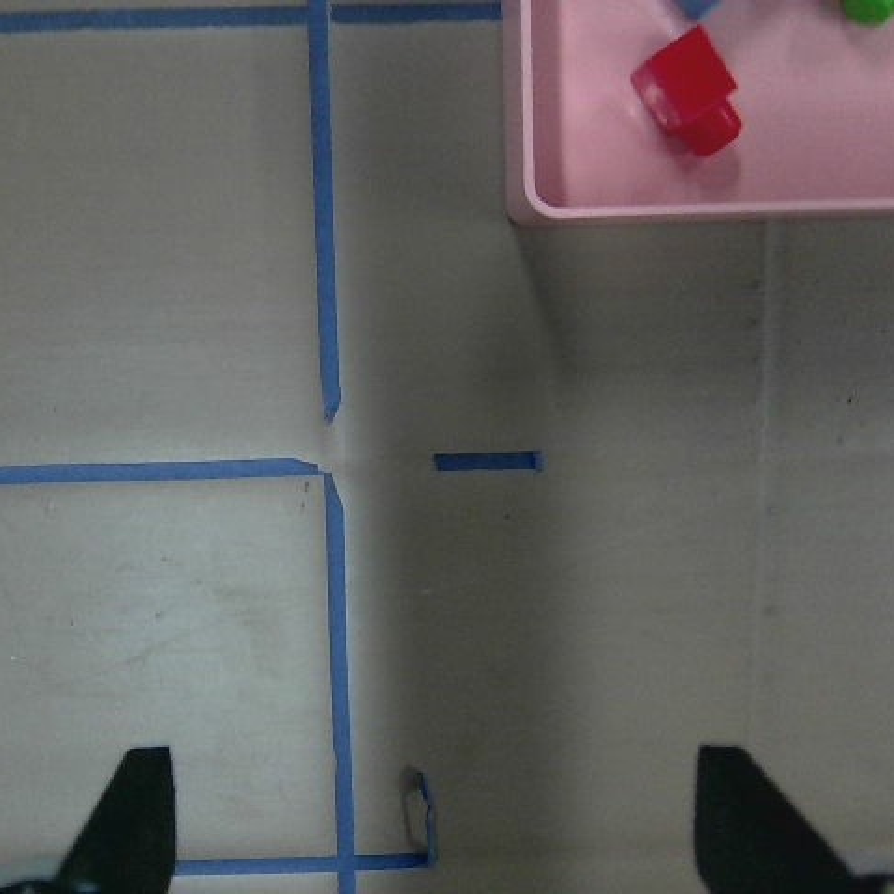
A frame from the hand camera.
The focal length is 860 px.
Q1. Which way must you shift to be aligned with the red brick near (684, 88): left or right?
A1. right

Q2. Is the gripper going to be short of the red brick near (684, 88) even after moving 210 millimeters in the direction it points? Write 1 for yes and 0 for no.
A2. 1

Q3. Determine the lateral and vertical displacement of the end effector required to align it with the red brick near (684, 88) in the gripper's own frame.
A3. right by 140 millimeters; up by 206 millimeters

